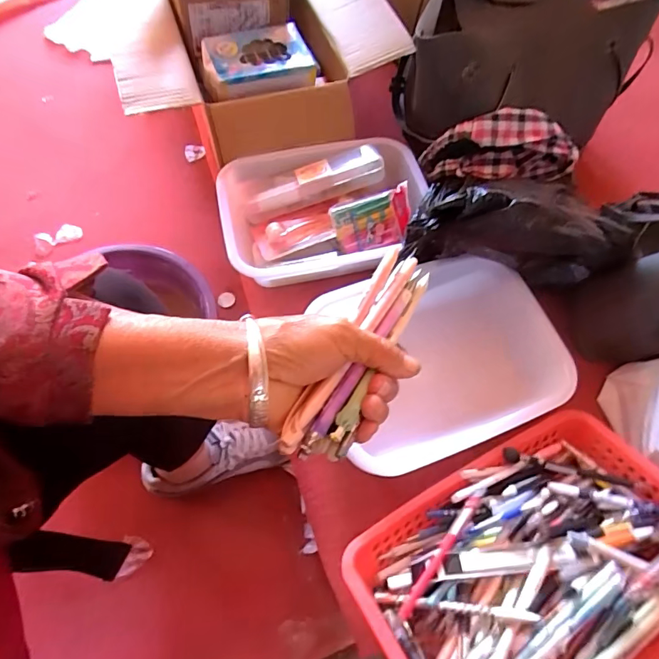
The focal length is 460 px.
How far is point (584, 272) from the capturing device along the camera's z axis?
523 mm

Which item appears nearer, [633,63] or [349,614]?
[349,614]

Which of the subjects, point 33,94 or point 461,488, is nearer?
point 461,488

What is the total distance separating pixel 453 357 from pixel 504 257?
145mm

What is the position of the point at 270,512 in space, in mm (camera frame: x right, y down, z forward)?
(-89, 275, 691)

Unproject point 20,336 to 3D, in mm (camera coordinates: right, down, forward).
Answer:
(-167, 4, 248)

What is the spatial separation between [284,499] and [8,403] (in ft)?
1.654

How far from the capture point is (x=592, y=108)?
0.688 metres

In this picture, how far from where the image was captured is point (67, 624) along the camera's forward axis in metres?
0.588

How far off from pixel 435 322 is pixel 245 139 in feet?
1.444

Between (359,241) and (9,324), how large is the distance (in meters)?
0.463

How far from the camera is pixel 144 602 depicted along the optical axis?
621 mm

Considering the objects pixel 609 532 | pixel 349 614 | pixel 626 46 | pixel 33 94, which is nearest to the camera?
pixel 609 532

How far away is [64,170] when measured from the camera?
1.127 metres

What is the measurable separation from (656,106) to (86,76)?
121.5 centimetres

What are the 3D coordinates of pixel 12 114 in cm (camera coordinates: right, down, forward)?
(-77.5, -52.5, 112.3)

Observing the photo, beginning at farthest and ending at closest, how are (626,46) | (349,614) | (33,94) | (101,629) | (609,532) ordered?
(33,94), (626,46), (101,629), (349,614), (609,532)

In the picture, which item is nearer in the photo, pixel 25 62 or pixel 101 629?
pixel 101 629

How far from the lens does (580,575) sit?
41.3cm

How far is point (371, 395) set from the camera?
0.257 meters

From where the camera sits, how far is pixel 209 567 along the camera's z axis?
65.6 centimetres

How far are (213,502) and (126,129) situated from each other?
87.5 centimetres

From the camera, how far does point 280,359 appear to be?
0.244m
